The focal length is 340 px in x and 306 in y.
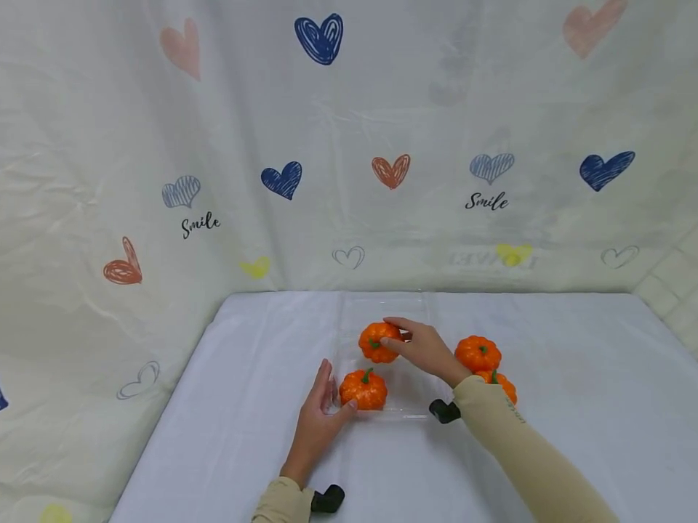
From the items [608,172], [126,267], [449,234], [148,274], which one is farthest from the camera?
[449,234]

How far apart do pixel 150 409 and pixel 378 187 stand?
0.645 m

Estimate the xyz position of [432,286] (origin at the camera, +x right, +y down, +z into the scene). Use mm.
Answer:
(218, 73, 884)

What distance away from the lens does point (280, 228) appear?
2.484 ft

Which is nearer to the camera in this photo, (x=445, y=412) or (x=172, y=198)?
(x=445, y=412)

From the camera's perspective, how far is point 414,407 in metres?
0.607

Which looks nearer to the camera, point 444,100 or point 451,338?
point 444,100

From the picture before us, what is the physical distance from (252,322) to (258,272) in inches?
5.12

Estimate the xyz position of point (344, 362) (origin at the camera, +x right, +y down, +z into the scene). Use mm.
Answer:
(-9, 226, 690)

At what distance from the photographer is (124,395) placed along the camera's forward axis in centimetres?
57.8

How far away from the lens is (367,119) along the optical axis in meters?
0.610

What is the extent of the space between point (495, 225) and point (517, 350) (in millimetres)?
298

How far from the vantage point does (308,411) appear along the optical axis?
1.836ft

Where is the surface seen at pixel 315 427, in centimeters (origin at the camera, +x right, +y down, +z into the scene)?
(-5.2, 28.5, 53.2)

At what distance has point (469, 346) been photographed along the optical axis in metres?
0.650

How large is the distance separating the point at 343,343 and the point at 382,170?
40.3cm

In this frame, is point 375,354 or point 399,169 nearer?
point 375,354

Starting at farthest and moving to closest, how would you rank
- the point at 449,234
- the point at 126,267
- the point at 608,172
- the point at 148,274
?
1. the point at 449,234
2. the point at 608,172
3. the point at 148,274
4. the point at 126,267

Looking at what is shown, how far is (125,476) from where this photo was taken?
60.3 cm

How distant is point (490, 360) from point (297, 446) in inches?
14.44

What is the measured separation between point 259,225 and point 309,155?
0.203 meters

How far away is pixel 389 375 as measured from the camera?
651 mm

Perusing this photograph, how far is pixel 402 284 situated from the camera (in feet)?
2.897
